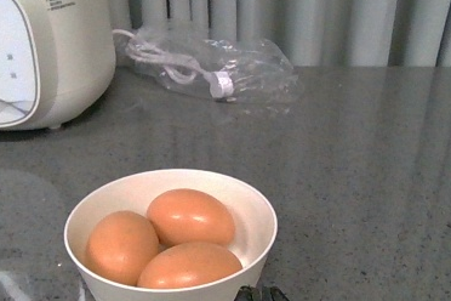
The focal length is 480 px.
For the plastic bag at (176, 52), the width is 0.069 metres.
